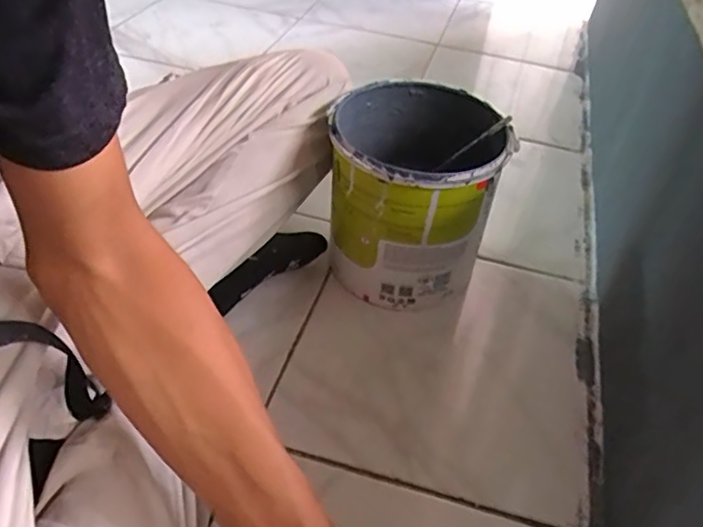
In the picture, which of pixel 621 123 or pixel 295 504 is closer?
pixel 295 504

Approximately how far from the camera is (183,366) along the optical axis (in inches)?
13.38

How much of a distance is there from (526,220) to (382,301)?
27.9 centimetres

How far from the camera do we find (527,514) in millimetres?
470

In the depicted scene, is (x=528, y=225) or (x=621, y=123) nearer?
(x=528, y=225)

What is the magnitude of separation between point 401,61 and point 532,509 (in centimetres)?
93.5

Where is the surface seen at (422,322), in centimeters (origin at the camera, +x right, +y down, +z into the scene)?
(7.8, 6.3, 60.4)

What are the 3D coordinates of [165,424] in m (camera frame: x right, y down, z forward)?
(-0.107, 0.093, 0.336)

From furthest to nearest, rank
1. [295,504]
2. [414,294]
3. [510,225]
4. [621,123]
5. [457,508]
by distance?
[621,123]
[510,225]
[414,294]
[457,508]
[295,504]

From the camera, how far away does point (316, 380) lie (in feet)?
1.849

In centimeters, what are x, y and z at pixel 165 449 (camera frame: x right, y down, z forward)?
(-11.0, 11.1, 34.5)

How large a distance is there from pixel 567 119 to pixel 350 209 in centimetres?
62.3

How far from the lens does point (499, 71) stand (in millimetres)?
1228

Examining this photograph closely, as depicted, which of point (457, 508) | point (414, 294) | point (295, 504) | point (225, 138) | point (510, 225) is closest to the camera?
point (295, 504)

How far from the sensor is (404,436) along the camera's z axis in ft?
1.685

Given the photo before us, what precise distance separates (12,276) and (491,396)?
1.384 feet

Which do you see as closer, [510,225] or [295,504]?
[295,504]

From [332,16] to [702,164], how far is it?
0.883 metres

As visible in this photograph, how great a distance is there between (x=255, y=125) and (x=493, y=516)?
0.418 meters

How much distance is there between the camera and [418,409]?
53.4 centimetres

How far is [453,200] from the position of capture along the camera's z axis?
0.515 m

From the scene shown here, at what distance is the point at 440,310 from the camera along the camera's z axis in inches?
23.98

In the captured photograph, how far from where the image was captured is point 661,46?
2.201 ft
